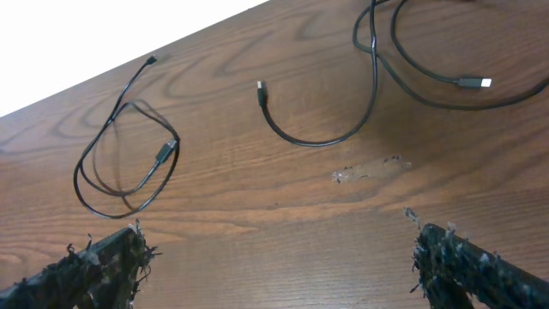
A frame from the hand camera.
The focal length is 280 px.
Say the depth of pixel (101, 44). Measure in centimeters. About 49 centimeters.
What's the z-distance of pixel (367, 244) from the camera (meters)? Pixel (367, 244) sits about 0.28 meters away.
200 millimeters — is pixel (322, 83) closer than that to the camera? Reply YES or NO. NO
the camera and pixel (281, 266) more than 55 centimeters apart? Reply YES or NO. NO
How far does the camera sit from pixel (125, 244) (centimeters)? Estimated at 9 centimeters.
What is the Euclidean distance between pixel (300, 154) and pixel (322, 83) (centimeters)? Approximately 10 centimeters.
